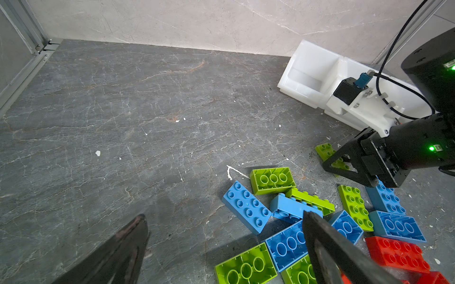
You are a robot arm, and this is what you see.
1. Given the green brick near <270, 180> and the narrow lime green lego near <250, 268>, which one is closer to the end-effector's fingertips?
the narrow lime green lego
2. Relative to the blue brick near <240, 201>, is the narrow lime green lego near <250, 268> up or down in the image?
down
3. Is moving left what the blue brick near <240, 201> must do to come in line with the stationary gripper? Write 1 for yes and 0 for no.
1
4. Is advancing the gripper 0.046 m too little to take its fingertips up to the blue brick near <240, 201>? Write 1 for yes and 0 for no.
1
